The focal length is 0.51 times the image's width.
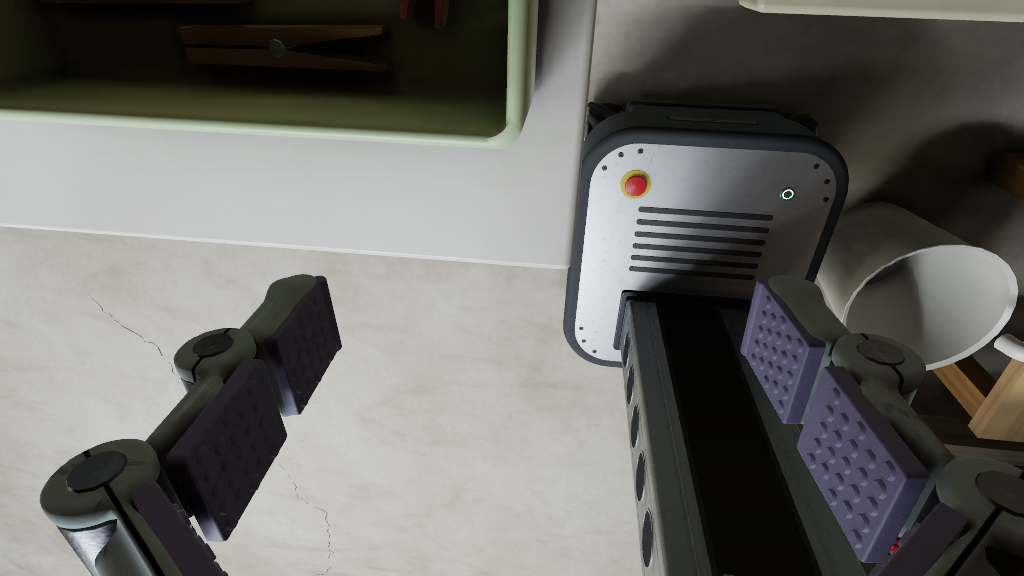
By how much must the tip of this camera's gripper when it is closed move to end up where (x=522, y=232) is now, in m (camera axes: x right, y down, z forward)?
(-0.002, -0.030, 0.092)

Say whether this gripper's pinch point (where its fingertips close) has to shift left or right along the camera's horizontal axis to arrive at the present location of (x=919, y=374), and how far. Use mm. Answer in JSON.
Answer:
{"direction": "right", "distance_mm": 67}

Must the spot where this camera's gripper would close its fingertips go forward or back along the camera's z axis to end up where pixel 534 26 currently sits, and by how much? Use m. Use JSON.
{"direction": "forward", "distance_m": 0.033}

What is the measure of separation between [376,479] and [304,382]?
1.72m

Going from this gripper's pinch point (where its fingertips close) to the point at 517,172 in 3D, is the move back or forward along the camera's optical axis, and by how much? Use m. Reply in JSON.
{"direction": "forward", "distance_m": 0.078}

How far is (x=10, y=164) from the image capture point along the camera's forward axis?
0.796ft

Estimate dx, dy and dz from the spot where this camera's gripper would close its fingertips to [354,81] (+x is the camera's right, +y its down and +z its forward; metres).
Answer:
(-0.065, -0.083, 0.061)

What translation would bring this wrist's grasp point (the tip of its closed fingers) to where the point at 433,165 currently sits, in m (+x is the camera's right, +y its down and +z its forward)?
(-0.039, -0.056, 0.081)

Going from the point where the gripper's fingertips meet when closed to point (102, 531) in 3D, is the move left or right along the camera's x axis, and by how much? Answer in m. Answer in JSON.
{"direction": "left", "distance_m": 0.067}

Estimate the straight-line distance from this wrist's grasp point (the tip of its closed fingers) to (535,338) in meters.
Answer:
1.20

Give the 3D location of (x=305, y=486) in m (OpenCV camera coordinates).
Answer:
(-0.676, 0.650, 1.759)

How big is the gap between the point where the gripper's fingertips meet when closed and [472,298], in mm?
1159

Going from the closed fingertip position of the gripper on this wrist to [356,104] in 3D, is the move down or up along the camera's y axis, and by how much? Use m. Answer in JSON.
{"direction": "up", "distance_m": 0.070}

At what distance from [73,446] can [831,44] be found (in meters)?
2.38

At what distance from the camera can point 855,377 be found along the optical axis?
100 millimetres

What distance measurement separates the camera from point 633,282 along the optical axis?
0.94m

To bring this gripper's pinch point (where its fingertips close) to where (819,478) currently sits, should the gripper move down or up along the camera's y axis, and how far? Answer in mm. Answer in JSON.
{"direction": "down", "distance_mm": 31}

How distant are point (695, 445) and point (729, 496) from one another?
7.5cm

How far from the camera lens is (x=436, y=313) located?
1330 mm

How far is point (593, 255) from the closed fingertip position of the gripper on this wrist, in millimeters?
793
